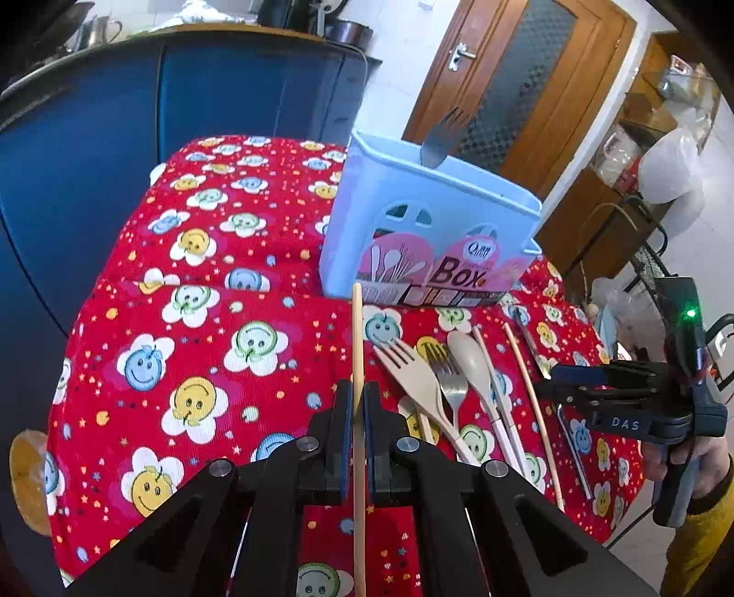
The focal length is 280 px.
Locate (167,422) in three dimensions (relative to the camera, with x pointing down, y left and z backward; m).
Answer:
(0.058, 0.105, -0.119)

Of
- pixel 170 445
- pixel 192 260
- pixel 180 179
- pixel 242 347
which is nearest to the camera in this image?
pixel 170 445

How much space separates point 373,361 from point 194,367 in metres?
0.112

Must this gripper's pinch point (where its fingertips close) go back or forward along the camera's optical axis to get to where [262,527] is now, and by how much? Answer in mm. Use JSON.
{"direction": "back", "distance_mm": 86}

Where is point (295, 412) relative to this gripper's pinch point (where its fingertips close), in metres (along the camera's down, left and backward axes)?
(0.019, 0.036, -0.017)

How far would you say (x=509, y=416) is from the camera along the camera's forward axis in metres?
0.177

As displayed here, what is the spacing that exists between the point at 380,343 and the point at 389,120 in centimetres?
154.9

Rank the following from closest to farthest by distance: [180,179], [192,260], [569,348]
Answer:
[192,260]
[180,179]
[569,348]

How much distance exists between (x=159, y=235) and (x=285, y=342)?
5.94 inches

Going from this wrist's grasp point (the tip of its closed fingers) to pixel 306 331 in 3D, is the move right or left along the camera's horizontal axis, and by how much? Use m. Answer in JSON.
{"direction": "left", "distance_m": 0.035}

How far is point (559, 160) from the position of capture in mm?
1060

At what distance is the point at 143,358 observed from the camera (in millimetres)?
134

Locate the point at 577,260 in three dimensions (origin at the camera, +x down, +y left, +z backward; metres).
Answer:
(-0.137, -0.547, -0.552)

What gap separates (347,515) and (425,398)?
0.269 ft

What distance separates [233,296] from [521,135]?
157.2cm

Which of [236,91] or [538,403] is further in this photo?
[236,91]

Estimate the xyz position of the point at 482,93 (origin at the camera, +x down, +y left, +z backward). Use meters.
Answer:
(-1.105, -0.609, -0.994)

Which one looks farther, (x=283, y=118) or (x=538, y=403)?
(x=283, y=118)

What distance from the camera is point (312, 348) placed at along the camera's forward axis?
0.175 metres

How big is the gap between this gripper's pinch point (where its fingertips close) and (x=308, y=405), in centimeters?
4.0

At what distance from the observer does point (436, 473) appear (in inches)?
2.58

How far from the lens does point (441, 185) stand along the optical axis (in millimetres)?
149

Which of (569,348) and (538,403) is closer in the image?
(538,403)

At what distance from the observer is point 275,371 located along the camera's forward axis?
0.158 m

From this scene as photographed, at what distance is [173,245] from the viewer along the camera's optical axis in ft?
0.619

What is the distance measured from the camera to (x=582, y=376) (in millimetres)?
197

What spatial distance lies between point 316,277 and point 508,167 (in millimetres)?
1498
